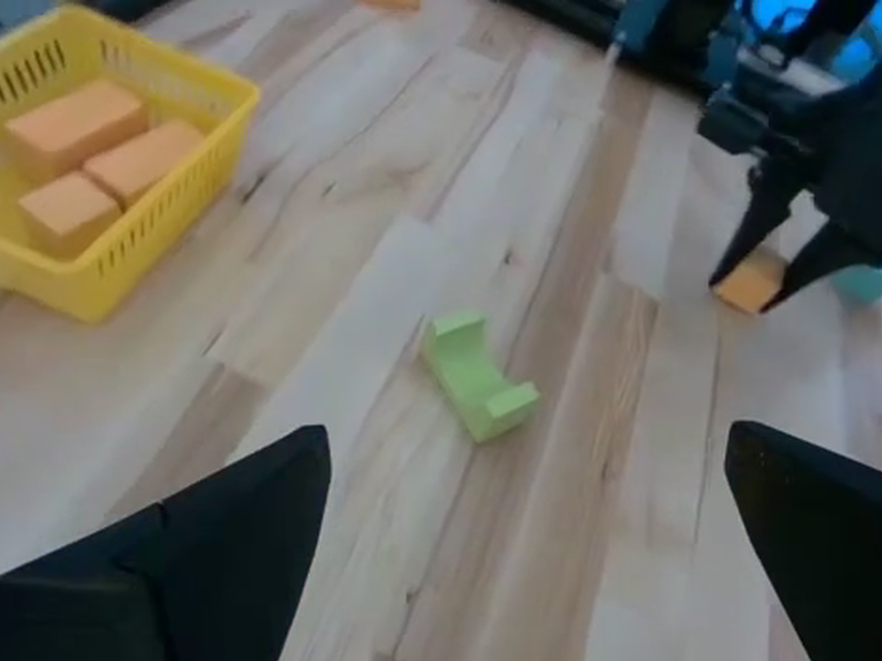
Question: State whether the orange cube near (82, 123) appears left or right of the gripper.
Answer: Left.

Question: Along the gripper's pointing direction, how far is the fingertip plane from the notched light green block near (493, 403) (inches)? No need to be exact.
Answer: 7in.

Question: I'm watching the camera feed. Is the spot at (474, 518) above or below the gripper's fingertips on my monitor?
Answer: Below.

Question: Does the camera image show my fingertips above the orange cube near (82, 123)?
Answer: No.

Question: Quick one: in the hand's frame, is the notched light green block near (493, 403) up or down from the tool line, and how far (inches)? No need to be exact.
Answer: Down by 3in.

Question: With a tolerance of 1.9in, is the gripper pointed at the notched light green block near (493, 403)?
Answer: No.

